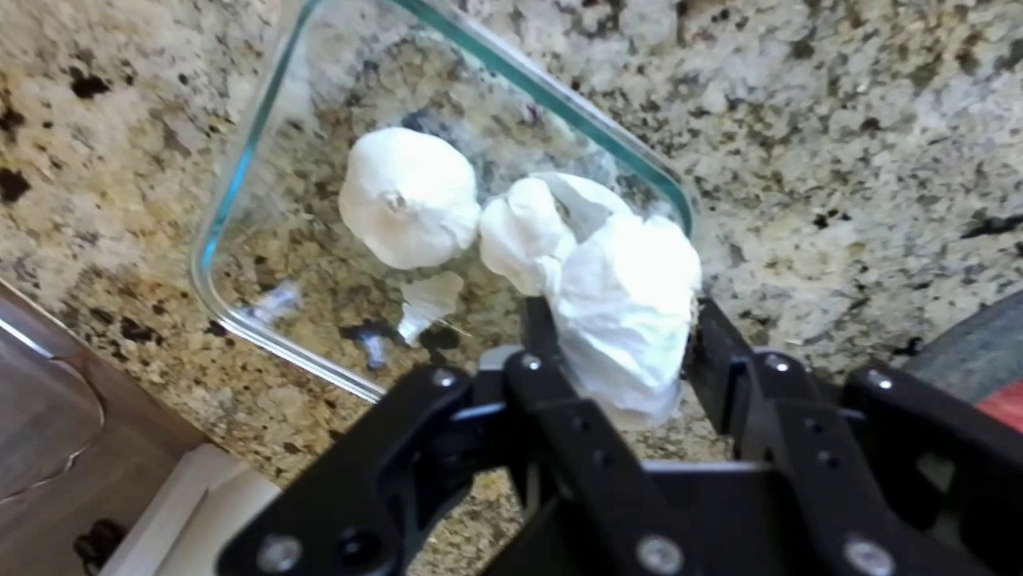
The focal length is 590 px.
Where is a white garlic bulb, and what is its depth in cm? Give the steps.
Pixel: (406, 201)
Opposite edges: (343, 183), (478, 218)
Apparent size = √((478 - 343)² + (218 - 183)²) = 139 px
True size ≈ 5.7 cm
Distance = focal length × true size / apparent size = 590 × 5.7 / 139 = 24.2 cm
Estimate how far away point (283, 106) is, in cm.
26.5
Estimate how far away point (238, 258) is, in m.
0.309
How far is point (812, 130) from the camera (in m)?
0.254
